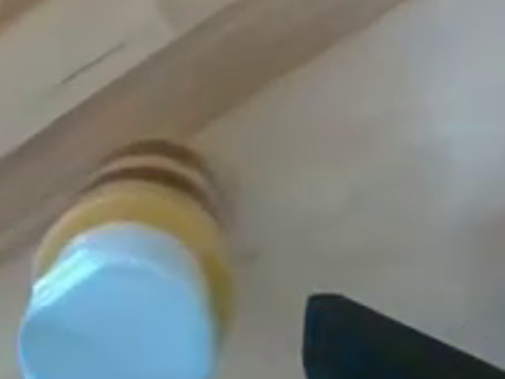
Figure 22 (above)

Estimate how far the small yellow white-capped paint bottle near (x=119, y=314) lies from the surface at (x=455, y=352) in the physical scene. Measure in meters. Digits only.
0.042
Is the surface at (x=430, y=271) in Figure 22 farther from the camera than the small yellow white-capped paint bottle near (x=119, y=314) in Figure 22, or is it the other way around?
surface at (x=430, y=271) in Figure 22
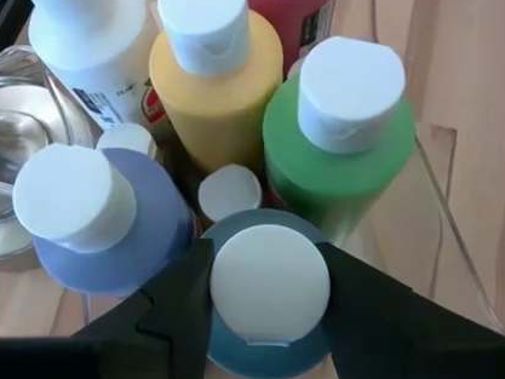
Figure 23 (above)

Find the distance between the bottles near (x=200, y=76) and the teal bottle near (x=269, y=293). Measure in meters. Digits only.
0.079
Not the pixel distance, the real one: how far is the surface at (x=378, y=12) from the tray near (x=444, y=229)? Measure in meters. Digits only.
0.177
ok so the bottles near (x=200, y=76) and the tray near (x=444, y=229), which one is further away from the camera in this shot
tray
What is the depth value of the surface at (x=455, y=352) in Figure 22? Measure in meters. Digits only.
0.091
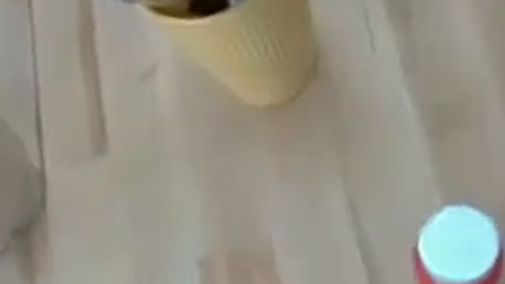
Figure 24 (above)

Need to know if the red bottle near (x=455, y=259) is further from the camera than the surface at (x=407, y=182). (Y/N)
N
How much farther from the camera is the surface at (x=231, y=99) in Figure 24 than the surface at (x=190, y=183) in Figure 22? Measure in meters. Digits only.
0.188
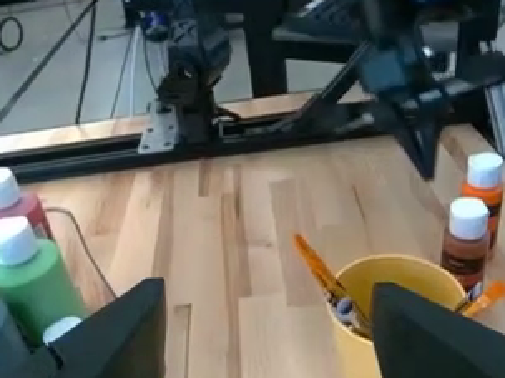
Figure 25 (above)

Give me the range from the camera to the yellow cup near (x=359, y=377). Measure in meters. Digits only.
0.337
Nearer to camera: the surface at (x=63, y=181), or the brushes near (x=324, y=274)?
brushes near (x=324, y=274)
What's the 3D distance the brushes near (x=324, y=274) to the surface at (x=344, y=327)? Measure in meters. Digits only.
0.042
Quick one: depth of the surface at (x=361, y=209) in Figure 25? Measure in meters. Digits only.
0.592
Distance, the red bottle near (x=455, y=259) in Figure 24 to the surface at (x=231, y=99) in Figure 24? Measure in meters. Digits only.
0.195
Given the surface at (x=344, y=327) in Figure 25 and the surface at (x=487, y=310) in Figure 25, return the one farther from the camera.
surface at (x=487, y=310) in Figure 25
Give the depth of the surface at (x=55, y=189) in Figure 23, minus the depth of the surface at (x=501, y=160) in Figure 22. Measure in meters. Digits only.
-0.110
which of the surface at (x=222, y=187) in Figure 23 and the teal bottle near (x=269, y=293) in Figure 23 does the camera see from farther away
surface at (x=222, y=187) in Figure 23
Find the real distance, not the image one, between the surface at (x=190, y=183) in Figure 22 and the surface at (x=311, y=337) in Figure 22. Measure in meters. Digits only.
0.080
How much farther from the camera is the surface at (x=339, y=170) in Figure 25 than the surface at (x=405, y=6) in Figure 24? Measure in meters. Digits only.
0.304
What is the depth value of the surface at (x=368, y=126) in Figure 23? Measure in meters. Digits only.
0.109
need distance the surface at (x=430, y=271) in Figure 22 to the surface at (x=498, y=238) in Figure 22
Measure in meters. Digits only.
0.017
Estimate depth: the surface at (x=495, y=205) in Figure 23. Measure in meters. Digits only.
0.261
